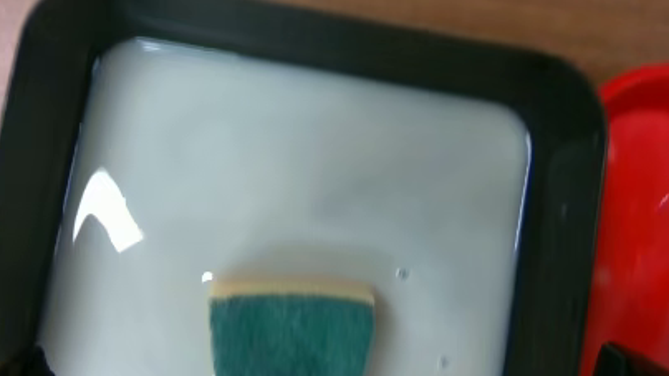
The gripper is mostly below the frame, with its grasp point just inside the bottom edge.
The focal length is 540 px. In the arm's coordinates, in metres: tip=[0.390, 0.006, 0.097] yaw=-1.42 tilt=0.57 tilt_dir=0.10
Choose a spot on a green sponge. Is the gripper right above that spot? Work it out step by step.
Green sponge: pixel (292, 325)
Going straight down, the gripper lands at: (311, 314)
Error right in the image ≈ -0.007 m
Error up in the image ≈ -0.004 m
Image right, in the arm's axes = (cos(yaw), sin(yaw)) = (cos(-1.42), sin(-1.42)) = (0.150, -0.989)
Image up, in the arm's axes = (-sin(yaw), cos(yaw)) = (0.989, 0.150)
Move = error right × image right + error up × image up = -0.007 × (0.150, -0.989) + (-0.004) × (0.989, 0.150) = (-0.005, 0.006) m
Goal = tip + move = (0.390, 0.006) + (-0.005, 0.006) = (0.385, 0.012) m
Distance to move = √((-0.005)² + 0.006²) = 0.008 m
Lined up (within 0.02 m)? 0.008 < 0.02, so yes
